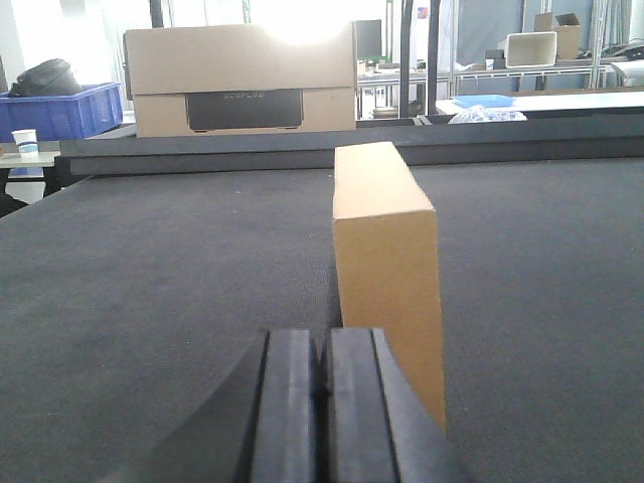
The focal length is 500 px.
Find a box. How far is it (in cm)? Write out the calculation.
Location: (385, 228)
Opposite edges: (340, 288), (438, 283)
Size in the image = sqrt((438 - 340)^2 + (288 - 283)^2) = 98 px
Actual size ≈ 5.1 cm
Depth = focal length * actual size / size in the image = 500 * 5.1 / 98 = 26.0 cm
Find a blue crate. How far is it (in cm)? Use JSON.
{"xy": [84, 115], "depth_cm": 168.6}
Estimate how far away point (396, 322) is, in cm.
27.2
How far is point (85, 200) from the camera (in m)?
0.909
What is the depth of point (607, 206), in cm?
71.2
